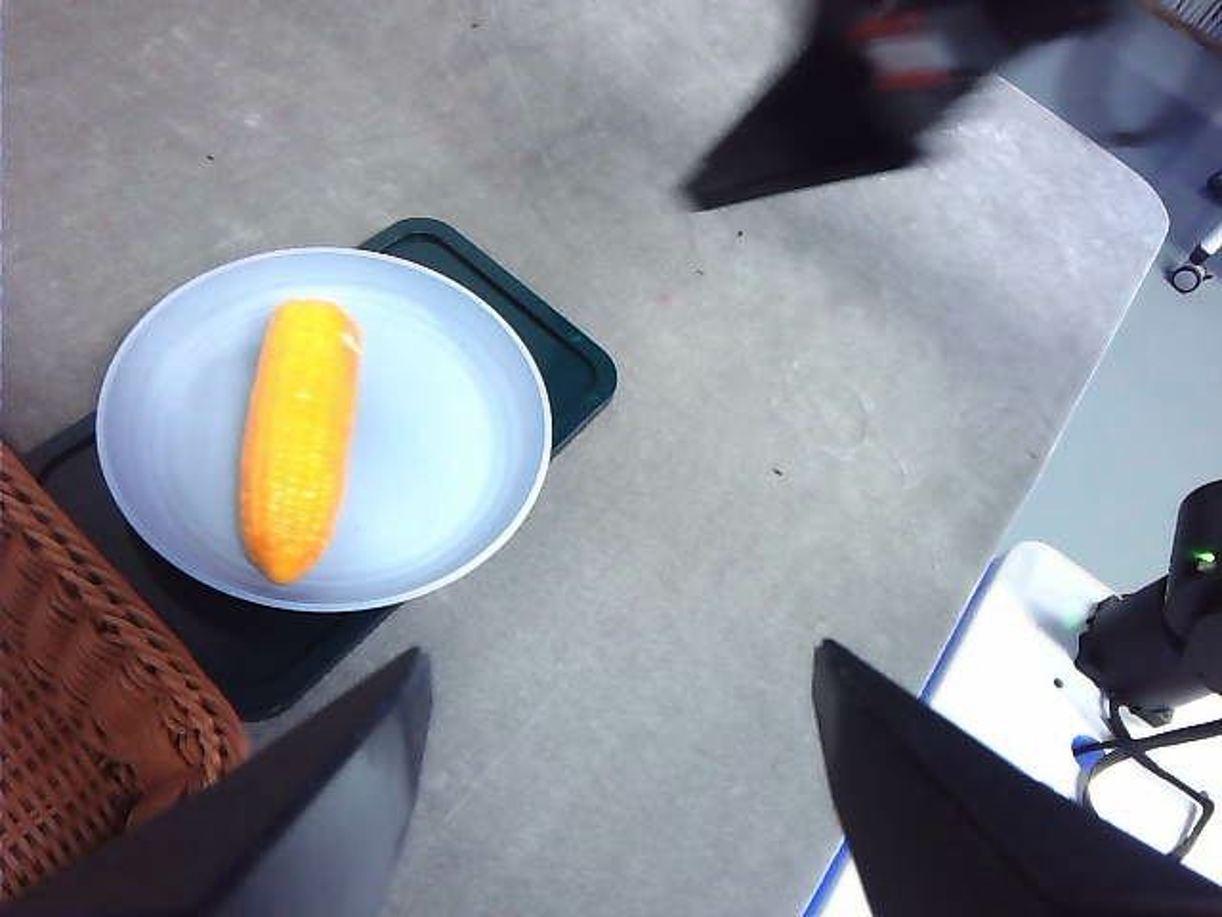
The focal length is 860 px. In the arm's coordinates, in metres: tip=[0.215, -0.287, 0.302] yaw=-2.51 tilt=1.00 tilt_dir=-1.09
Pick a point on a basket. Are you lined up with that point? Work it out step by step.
Basket: at (79, 669)
Where the gripper would land, going straight down: below the image
Offset right in the image ≈ -0.157 m
Offset up in the image ≈ 0.079 m
Image right, in the arm's axes = (cos(yaw), sin(yaw)) = (cos(-2.51), sin(-2.51)) = (-0.807, -0.590)
Image up, in the arm's axes = (-sin(yaw), cos(yaw)) = (0.590, -0.807)
Move = offset right × image right + offset up × image up = -0.157 × (-0.807, -0.590) + 0.079 × (0.590, -0.807) = (0.173, 0.029) m
Target = tip + move = (0.215, -0.287) + (0.173, 0.029) = (0.388, -0.258) m
Distance to move = √(0.173² + 0.029²) = 0.175 m
Lined up (within 0.02 m)? 0.175 ≥ 0.02, so no
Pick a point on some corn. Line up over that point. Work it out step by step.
Corn: at (300, 434)
Where the gripper would land, going straight down: below the image
Offset right in the image ≈ -0.100 m
Offset up in the image ≈ 0.187 m
Image right, in the arm's axes = (cos(yaw), sin(yaw)) = (cos(-2.51), sin(-2.51)) = (-0.807, -0.590)
Image up, in the arm's axes = (-sin(yaw), cos(yaw)) = (0.590, -0.807)
Move = offset right × image right + offset up × image up = -0.100 × (-0.807, -0.590) + 0.187 × (0.590, -0.807) = (0.191, -0.092) m
Target = tip + move = (0.215, -0.287) + (0.191, -0.092) = (0.406, -0.379) m
Distance to move = √(0.191² + (-0.092)²) = 0.212 m
Already lined up (within 0.02 m)? 0.212 ≥ 0.02, so no
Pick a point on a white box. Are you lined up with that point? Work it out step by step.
White box: at (1072, 707)
Where the gripper would land, going straight down: below the image
Offset right in the image ≈ 0.312 m
Offset up in the image ≈ 0.118 m
Image right, in the arm's axes = (cos(yaw), sin(yaw)) = (cos(-2.51), sin(-2.51)) = (-0.807, -0.590)
Image up, in the arm's axes = (-sin(yaw), cos(yaw)) = (0.590, -0.807)
Move = offset right × image right + offset up × image up = 0.312 × (-0.807, -0.590) + 0.118 × (0.590, -0.807) = (-0.182, -0.279) m
Target = tip + move = (0.215, -0.287) + (-0.182, -0.279) = (0.033, -0.566) m
Distance to move = √((-0.182)² + (-0.279)²) = 0.333 m
Lined up (within 0.02 m)? 0.333 ≥ 0.02, so no
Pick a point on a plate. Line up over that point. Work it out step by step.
Plate: at (447, 430)
Where the gripper would land, going straight down: below the image
Offset right in the image ≈ -0.038 m
Offset up in the image ≈ 0.230 m
Image right, in the arm's axes = (cos(yaw), sin(yaw)) = (cos(-2.51), sin(-2.51)) = (-0.807, -0.590)
Image up, in the arm's axes = (-sin(yaw), cos(yaw)) = (0.590, -0.807)
Move = offset right × image right + offset up × image up = -0.038 × (-0.807, -0.590) + 0.230 × (0.590, -0.807) = (0.166, -0.163) m
Target = tip + move = (0.215, -0.287) + (0.166, -0.163) = (0.381, -0.450) m
Distance to move = √(0.166² + (-0.163)²) = 0.233 m
Already lined up (within 0.02 m)? 0.233 ≥ 0.02, so no
